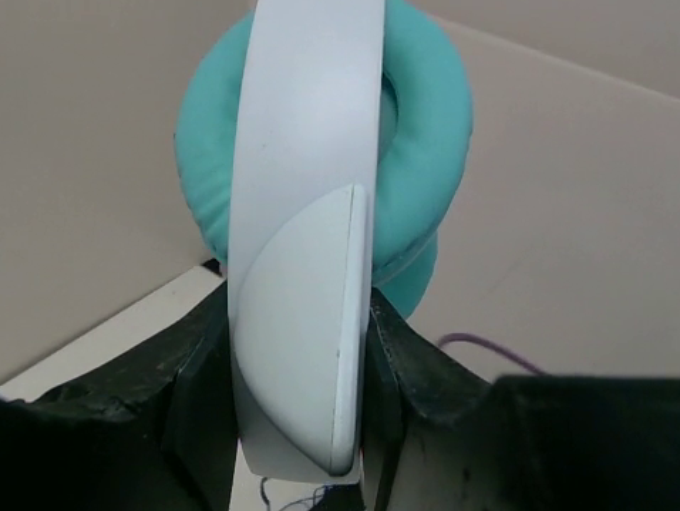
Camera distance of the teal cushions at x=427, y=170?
13.0 cm

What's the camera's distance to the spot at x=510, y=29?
66.2 cm

